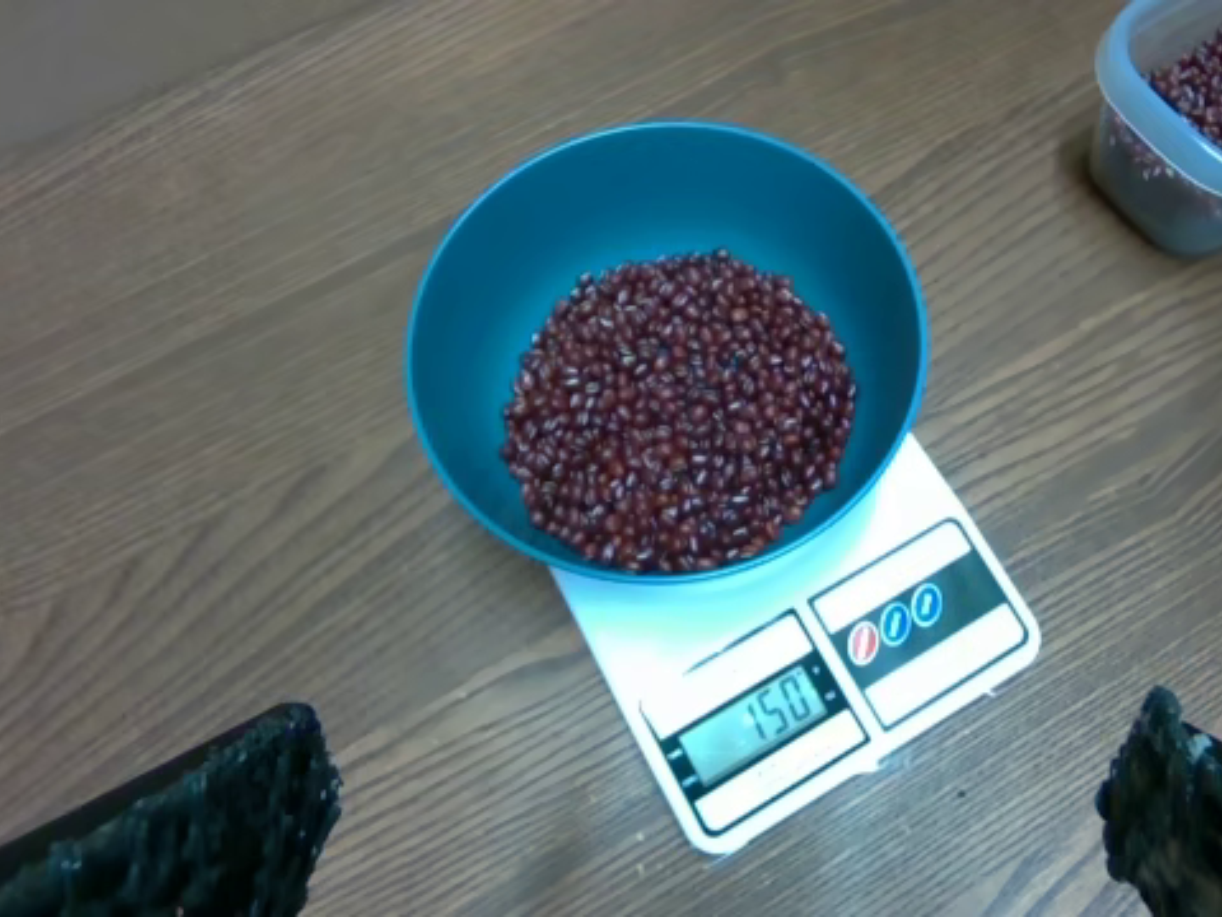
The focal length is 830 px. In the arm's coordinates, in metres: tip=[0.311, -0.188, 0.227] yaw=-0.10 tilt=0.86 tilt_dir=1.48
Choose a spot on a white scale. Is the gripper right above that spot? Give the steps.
White scale: at (787, 666)
Where the gripper would land: (737, 795)
Offset right in the image ≈ 0.019 m
Offset up in the image ≈ 0.045 m
Image right, in the arm's axes = (cos(yaw), sin(yaw)) = (cos(-0.10), sin(-0.10)) = (0.995, -0.100)
Image up, in the arm's axes = (-sin(yaw), cos(yaw)) = (0.100, 0.995)
Move = offset right * image right + offset up * image up = 0.019 * (0.995, -0.100) + 0.045 * (0.100, 0.995) = (0.023, 0.043) m
New position = tip + move = (0.311, -0.188) + (0.023, 0.043) = (0.334, -0.145) m
Distance to move = sqrt(0.023^2 + 0.043^2) = 0.049 m
Lined up (within 0.02 m)? 0.049 >= 0.02, so no
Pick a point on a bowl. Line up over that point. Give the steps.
Bowl: at (640, 192)
Where the gripper would land: (737, 795)
Offset right in the image ≈ -0.038 m
Offset up in the image ≈ 0.212 m
Image right, in the arm's axes = (cos(yaw), sin(yaw)) = (cos(-0.10), sin(-0.10)) = (0.995, -0.100)
Image up, in the arm's axes = (-sin(yaw), cos(yaw)) = (0.100, 0.995)
Move = offset right * image right + offset up * image up = -0.038 * (0.995, -0.100) + 0.212 * (0.100, 0.995) = (-0.017, 0.215) m
New position = tip + move = (0.311, -0.188) + (-0.017, 0.215) = (0.294, 0.027) m
Distance to move = sqrt((-0.017)^2 + 0.215^2) = 0.216 m
Lined up already (within 0.02 m)? 0.216 >= 0.02, so no
